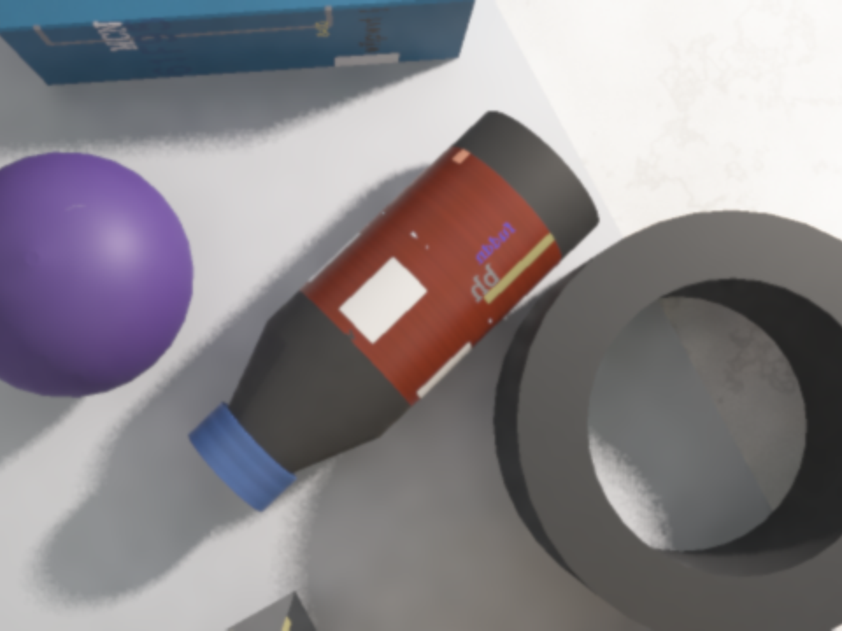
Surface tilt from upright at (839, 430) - 0 degrees
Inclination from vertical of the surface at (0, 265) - 77 degrees
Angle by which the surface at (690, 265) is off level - 0 degrees
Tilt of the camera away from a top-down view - 6 degrees
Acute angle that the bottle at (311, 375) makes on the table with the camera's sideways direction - 44 degrees
